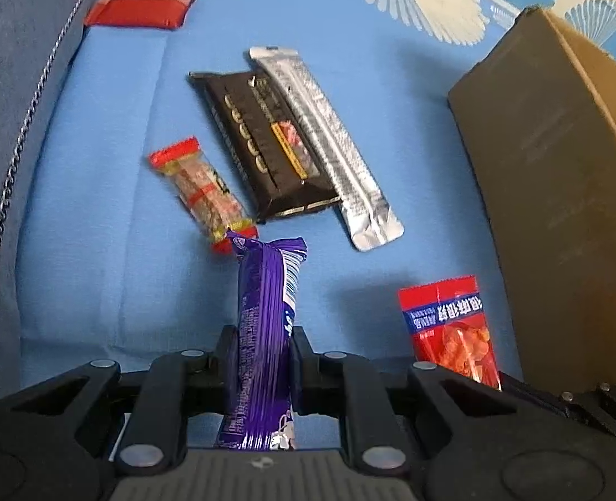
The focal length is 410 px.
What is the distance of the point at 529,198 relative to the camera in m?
0.27

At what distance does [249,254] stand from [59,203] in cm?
12.1

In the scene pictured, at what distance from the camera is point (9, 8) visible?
4.41 inches

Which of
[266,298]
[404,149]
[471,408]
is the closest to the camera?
[471,408]

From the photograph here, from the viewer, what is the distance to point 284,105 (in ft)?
0.83

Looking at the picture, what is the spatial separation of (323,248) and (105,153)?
0.14 meters

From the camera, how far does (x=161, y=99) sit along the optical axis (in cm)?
24.1

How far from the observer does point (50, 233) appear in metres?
0.19

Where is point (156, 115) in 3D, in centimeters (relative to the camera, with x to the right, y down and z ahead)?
(-9.3, -8.5, 23.5)

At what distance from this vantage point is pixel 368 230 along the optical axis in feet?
0.84

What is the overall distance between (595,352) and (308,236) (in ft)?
0.66

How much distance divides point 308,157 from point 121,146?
0.368 feet

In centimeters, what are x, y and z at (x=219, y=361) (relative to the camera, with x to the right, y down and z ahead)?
(-2.3, 2.9, 10.4)

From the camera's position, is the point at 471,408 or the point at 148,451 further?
the point at 471,408

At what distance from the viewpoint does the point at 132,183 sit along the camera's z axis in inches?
8.42

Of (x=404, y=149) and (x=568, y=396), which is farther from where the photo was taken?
(x=404, y=149)

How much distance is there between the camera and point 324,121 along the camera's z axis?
0.881 feet

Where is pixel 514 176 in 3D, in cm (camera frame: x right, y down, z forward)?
(15.9, -5.4, 28.4)

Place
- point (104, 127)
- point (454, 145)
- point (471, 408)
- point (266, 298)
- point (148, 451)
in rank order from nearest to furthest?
point (148, 451)
point (471, 408)
point (266, 298)
point (104, 127)
point (454, 145)

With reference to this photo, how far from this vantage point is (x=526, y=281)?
0.27 meters

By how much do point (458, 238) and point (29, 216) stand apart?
28.2 cm

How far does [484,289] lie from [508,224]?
0.05 metres
